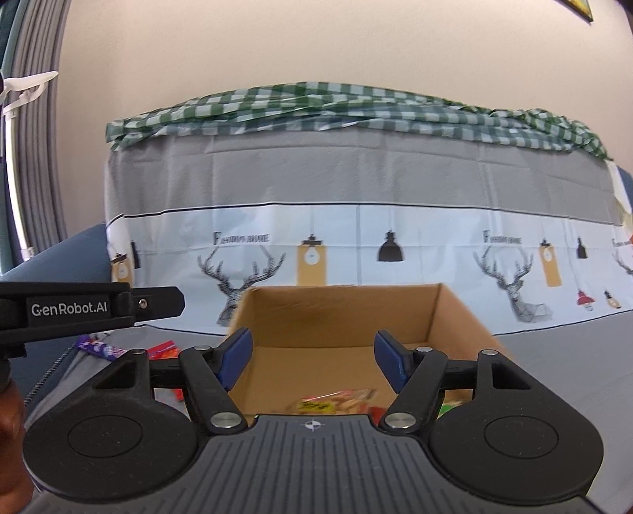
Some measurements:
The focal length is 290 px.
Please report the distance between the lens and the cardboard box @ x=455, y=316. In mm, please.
358

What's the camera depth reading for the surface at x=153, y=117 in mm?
540

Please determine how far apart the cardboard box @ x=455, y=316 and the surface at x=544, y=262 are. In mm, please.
475

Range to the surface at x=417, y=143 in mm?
615

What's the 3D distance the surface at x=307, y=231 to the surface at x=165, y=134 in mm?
398

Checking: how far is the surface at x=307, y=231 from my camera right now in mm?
623

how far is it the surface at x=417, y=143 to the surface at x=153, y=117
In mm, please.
614

